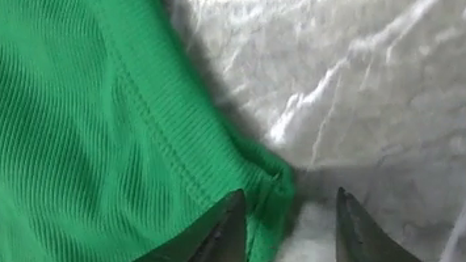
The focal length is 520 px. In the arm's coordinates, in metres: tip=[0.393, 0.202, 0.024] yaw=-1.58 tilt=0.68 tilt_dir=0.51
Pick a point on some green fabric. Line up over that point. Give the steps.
Green fabric: pixel (53, 138)
Spot straight below the gripper: (301, 193)
Gap right in the picture ≈ -0.088 m
Gap up in the picture ≈ 0.011 m
Picture right, in the arm's axes = (cos(yaw), sin(yaw)) = (cos(-1.58), sin(-1.58)) = (-0.009, -1.000)
Picture up, in the arm's axes = (-sin(yaw), cos(yaw)) = (1.000, -0.009)
Move = gap right × picture right + gap up × picture up = -0.088 × (-0.009, -1.000) + 0.011 × (1.000, -0.009) = (0.012, 0.088) m
Goal = tip + move = (0.393, 0.202) + (0.012, 0.088) = (0.405, 0.290) m
Distance to move = √(0.012² + 0.088²) = 0.089 m
Lined up to begin with (within 0.02 m)? 0.089 ≥ 0.02, so no
